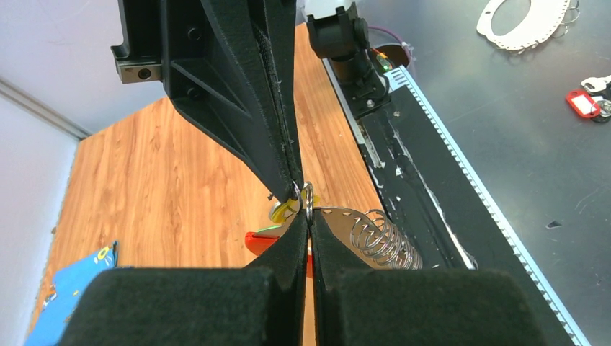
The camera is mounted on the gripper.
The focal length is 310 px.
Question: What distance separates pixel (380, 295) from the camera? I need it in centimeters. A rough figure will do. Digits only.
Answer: 3

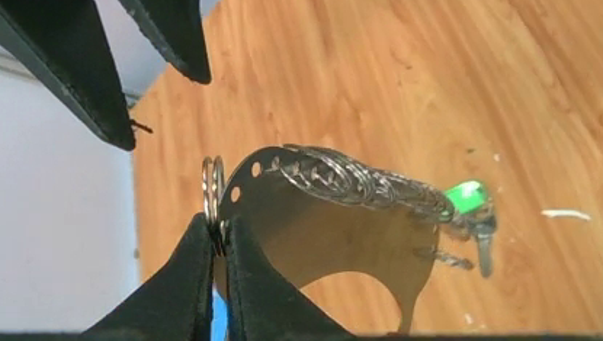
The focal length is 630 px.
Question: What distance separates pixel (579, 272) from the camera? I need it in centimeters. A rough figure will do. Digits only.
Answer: 44

